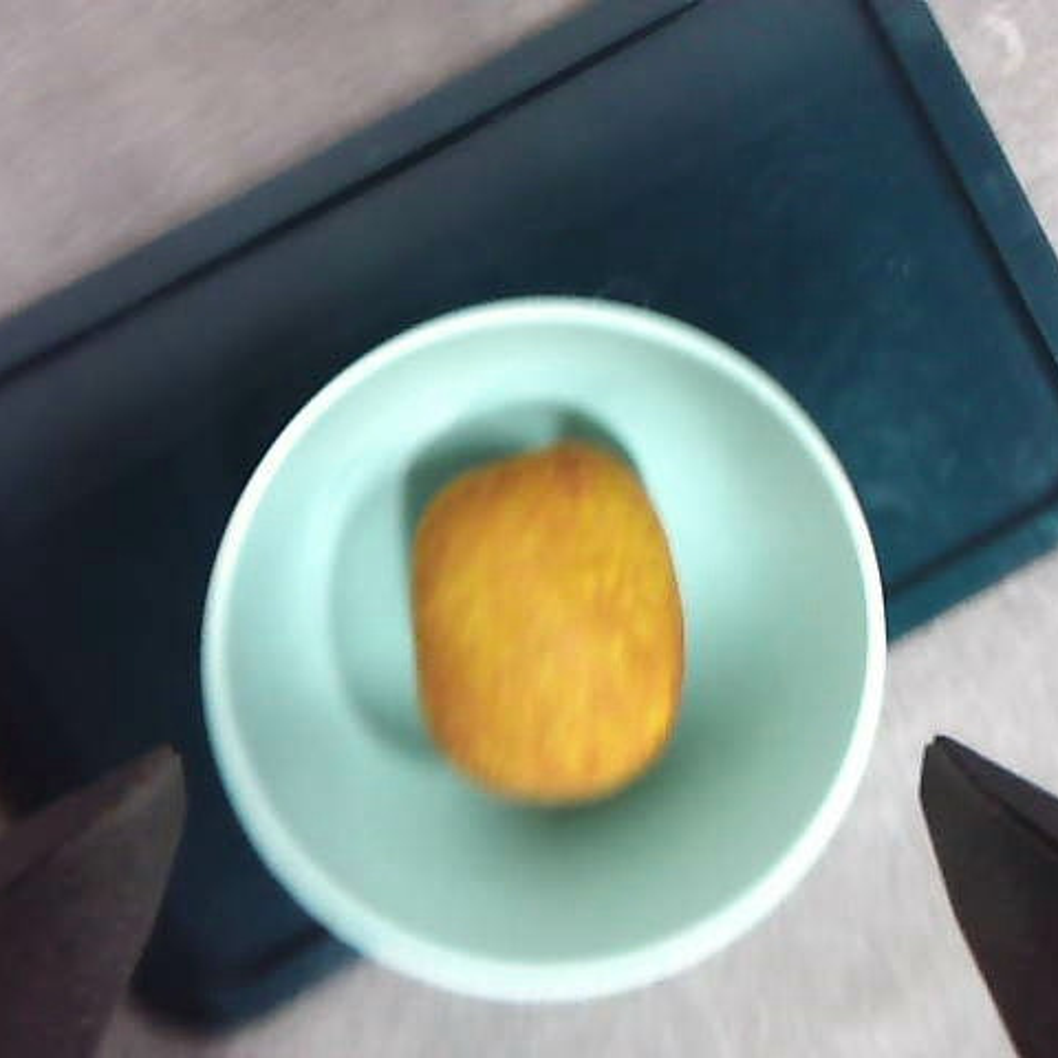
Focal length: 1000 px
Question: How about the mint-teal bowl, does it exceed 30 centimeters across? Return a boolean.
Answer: false

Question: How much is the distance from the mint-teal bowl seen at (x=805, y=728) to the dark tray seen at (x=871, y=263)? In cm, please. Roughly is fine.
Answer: 11

